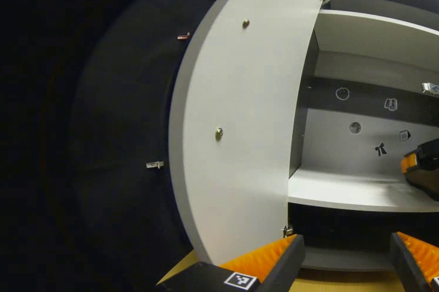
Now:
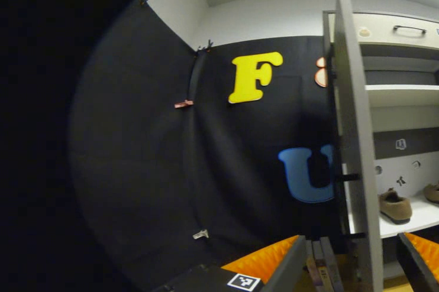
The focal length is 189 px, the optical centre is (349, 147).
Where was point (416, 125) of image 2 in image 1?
[415, 88]
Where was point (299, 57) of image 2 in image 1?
hidden
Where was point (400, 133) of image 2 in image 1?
[393, 91]
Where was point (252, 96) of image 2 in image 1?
hidden
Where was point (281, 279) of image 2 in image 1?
on the gripper
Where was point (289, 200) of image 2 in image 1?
hidden
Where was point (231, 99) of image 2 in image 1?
hidden
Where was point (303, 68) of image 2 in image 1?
hidden
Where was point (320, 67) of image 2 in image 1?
hidden
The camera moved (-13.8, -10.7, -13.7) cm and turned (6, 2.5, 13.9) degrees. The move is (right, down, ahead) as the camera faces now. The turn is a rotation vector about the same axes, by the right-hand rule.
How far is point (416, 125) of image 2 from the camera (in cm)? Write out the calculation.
Match in image 1: (415, 88)
Lens distortion: too large to triangulate
Estimated depth ≈ 77.3 cm
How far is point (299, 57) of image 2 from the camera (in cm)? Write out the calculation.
Match in image 1: hidden, so can't triangulate
Estimated depth ≈ 89.6 cm
